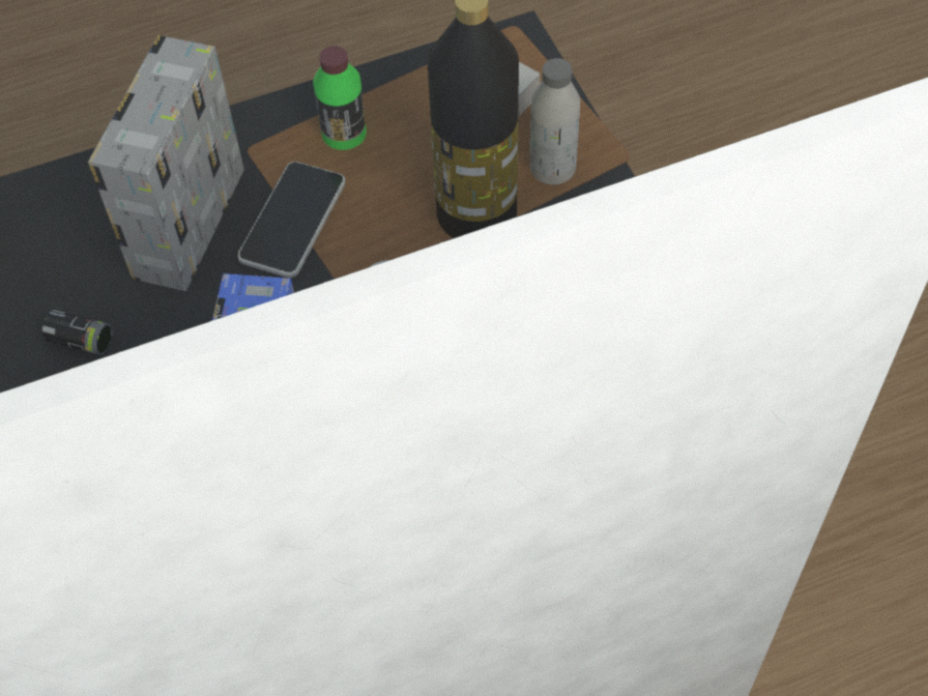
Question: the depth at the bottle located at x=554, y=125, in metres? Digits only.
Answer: 1.50

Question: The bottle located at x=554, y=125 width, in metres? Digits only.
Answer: 0.05

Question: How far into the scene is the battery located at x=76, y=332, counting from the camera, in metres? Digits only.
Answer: 1.46

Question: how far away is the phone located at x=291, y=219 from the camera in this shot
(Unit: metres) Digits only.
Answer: 1.56

